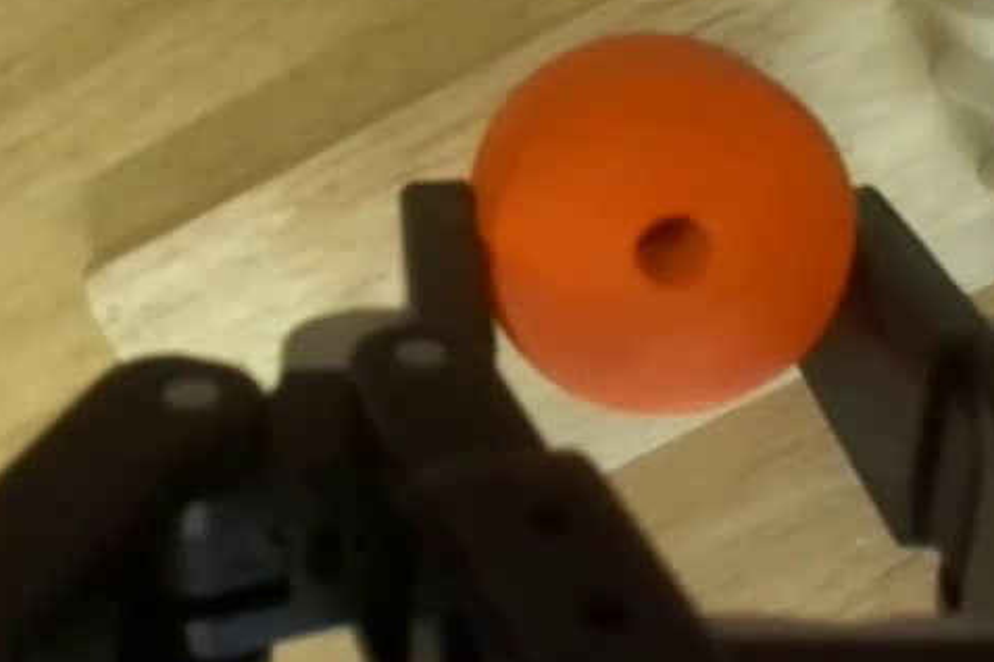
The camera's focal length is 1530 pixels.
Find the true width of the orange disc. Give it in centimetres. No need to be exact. 4
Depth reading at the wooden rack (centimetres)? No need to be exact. 19
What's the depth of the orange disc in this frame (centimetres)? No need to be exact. 15
